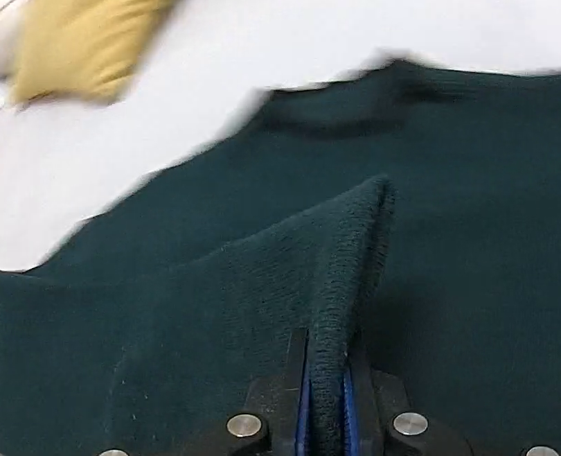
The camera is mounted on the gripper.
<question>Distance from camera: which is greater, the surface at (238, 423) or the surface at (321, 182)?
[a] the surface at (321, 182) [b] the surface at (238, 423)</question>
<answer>[a]</answer>
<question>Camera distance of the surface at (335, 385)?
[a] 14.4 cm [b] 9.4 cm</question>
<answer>[b]</answer>
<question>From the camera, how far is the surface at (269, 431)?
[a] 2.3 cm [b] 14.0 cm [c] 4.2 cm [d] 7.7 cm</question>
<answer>[d]</answer>
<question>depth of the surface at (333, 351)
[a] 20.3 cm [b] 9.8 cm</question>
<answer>[b]</answer>
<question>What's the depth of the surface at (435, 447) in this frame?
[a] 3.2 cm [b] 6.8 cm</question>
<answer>[b]</answer>
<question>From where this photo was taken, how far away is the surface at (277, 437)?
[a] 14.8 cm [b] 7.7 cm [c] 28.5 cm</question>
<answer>[b]</answer>
